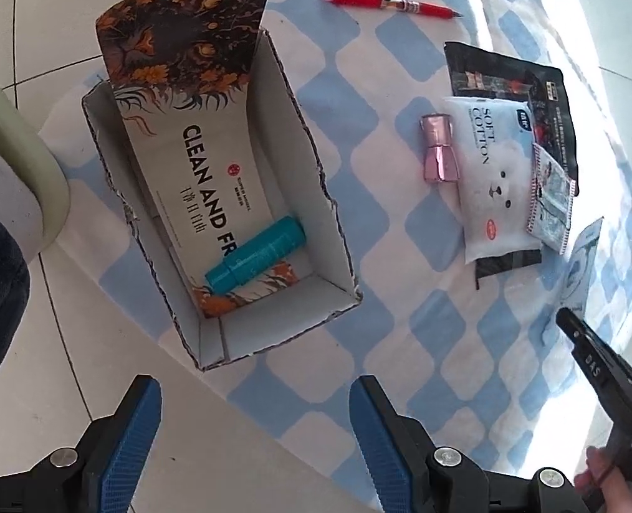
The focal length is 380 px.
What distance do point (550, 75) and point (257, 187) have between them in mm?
247

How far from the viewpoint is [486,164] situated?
0.239 meters

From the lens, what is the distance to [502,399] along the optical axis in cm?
25.3

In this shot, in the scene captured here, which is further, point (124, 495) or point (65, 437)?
point (65, 437)

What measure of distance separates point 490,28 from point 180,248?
272 millimetres

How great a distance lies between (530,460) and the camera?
0.261 meters

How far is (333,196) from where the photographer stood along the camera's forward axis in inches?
9.21

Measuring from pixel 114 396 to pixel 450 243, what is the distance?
0.256 metres

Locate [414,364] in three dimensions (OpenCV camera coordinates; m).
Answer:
(0.068, 0.071, 0.246)

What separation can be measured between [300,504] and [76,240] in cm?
25.7

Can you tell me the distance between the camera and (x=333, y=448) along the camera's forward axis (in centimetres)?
24.7

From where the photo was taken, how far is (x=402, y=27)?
228 millimetres

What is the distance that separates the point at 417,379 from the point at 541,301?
0.112 meters

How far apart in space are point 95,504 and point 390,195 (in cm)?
22.0

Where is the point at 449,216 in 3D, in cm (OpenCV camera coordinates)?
(8.7, -2.7, 24.0)

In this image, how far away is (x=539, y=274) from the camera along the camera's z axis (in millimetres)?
247

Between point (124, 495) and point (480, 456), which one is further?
point (480, 456)

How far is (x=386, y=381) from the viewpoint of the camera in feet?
0.806

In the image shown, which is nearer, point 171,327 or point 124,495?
point 124,495

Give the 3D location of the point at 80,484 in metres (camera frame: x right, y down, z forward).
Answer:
(-0.047, 0.047, 0.058)

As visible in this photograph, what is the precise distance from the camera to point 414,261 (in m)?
0.240
